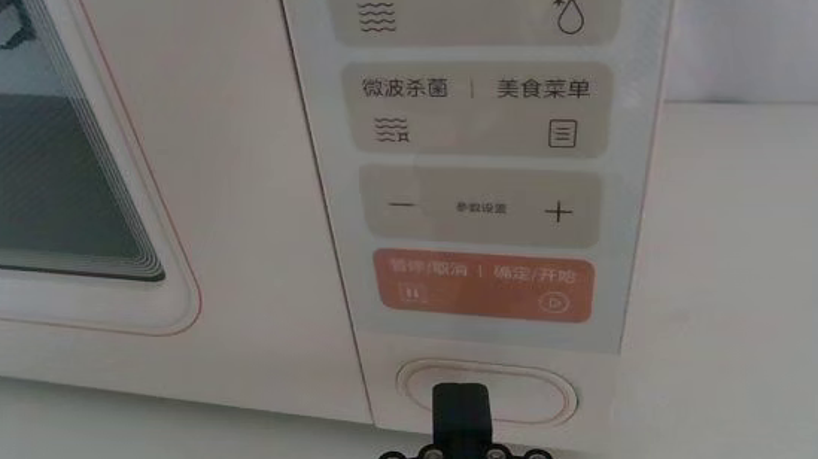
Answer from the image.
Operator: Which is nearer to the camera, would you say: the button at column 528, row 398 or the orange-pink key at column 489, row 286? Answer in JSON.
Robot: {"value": "orange-pink key"}
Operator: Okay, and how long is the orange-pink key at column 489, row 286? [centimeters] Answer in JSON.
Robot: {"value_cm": 5.9}
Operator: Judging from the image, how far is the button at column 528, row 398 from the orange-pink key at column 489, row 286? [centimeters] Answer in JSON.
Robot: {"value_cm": 4.9}
